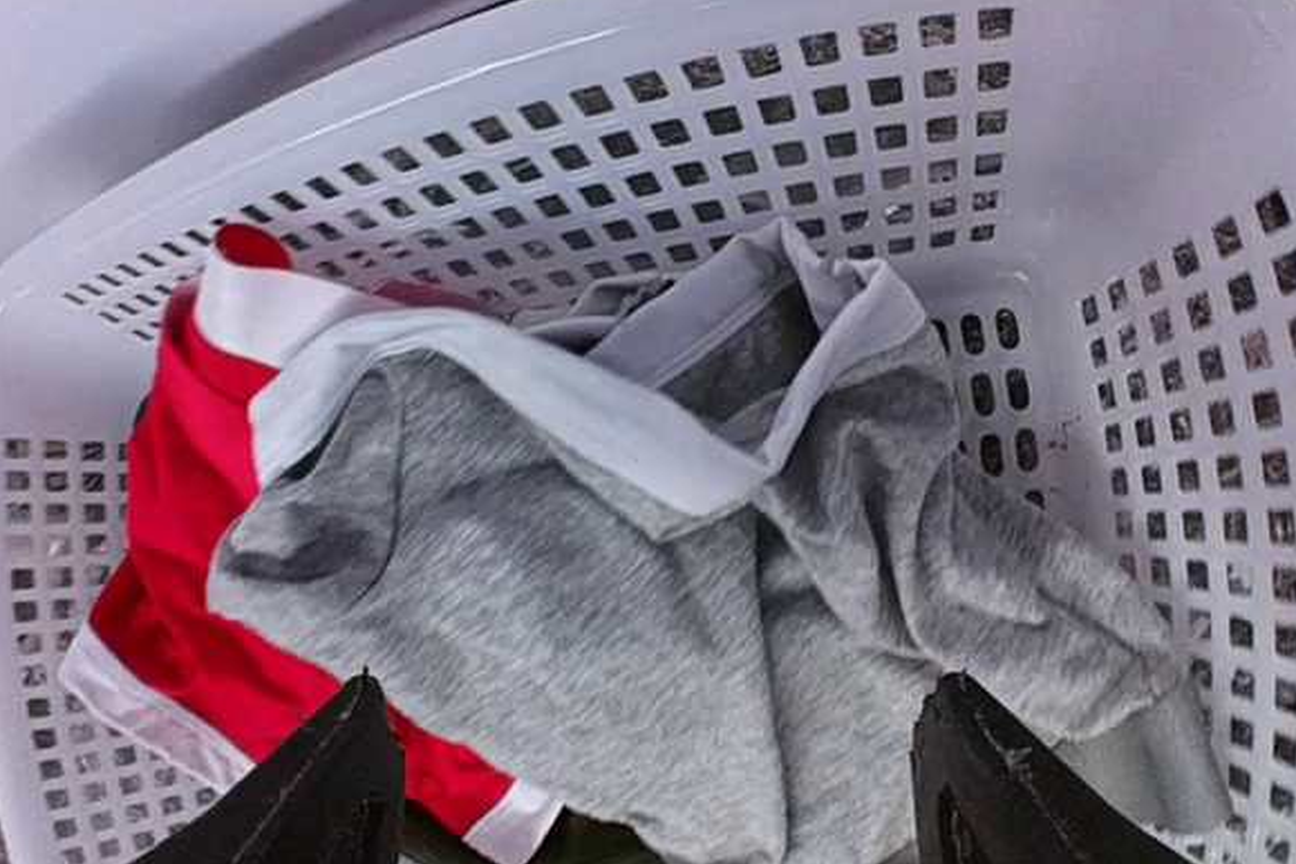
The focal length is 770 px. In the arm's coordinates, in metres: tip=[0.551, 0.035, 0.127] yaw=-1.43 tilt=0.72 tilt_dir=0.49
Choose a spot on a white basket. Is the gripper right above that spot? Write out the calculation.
White basket: pixel (1068, 106)
Spot straight below the gripper: (733, 687)
Gap right in the picture ≈ 0.074 m
Gap up in the picture ≈ 0.107 m
Picture right, in the arm's axes = (cos(yaw), sin(yaw)) = (cos(-1.43), sin(-1.43)) = (0.140, -0.990)
Picture up, in the arm's axes = (-sin(yaw), cos(yaw)) = (0.990, 0.140)
Move = gap right · picture right + gap up · picture up = 0.074 · (0.140, -0.990) + 0.107 · (0.990, 0.140) = (0.116, -0.058) m
Goal = tip + move = (0.551, 0.035) + (0.116, -0.058) = (0.667, -0.023) m
Distance to move = √(0.116² + (-0.058)²) = 0.130 m
Lined up (within 0.02 m)? 0.130 ≥ 0.02, so no
